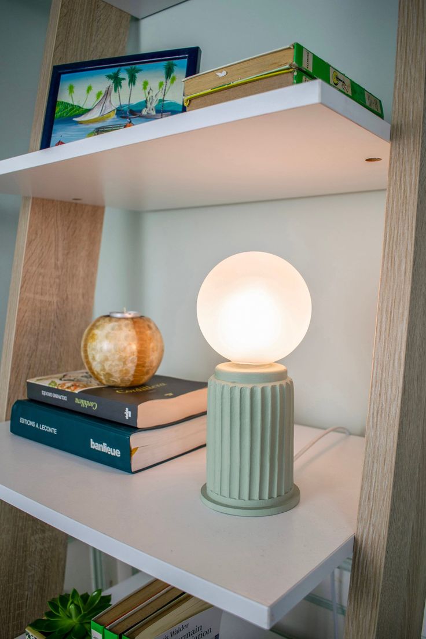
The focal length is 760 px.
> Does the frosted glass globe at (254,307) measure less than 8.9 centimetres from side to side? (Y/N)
N
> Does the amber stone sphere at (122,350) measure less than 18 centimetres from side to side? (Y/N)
Y
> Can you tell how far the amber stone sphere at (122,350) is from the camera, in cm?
roughly 98.6 centimetres
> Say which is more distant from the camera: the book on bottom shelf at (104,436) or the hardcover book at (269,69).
the book on bottom shelf
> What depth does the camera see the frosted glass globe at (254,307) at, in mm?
roughly 793 millimetres
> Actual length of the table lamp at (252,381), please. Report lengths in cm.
roughly 27.6 centimetres
